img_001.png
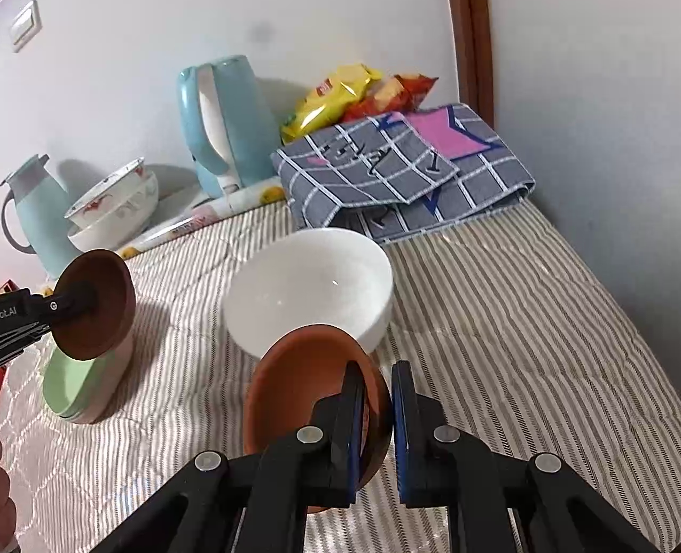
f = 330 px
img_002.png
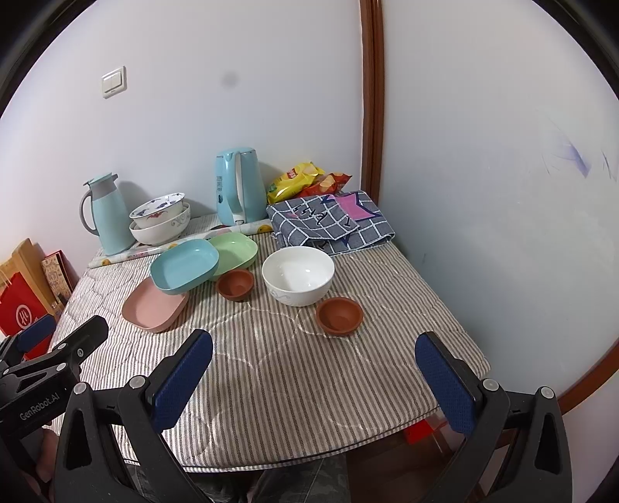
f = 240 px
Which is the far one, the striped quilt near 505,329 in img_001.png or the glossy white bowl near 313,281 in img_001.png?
My answer is the glossy white bowl.
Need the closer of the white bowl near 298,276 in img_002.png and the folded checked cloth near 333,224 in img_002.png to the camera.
Pretty sure it's the white bowl.
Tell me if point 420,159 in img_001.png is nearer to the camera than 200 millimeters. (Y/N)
N
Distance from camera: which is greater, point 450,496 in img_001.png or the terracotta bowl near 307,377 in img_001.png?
It would be the terracotta bowl near 307,377 in img_001.png.
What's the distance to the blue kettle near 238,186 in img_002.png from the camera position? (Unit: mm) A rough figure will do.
It's roughly 550 millimeters from the lens.
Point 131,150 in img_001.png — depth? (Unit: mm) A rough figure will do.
Its depth is about 509 millimeters.
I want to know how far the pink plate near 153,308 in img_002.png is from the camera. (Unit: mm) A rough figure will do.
384 millimeters, roughly.
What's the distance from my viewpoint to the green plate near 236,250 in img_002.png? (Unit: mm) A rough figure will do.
Estimated at 536 millimeters.
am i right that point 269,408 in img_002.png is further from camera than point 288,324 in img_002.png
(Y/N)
N
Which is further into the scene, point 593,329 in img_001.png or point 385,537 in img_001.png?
The farther one is point 593,329 in img_001.png.
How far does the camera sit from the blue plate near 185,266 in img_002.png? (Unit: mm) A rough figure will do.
It's roughly 438 millimeters from the lens.
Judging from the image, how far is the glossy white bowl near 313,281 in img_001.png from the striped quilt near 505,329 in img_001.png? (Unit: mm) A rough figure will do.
They're about 158 millimeters apart.
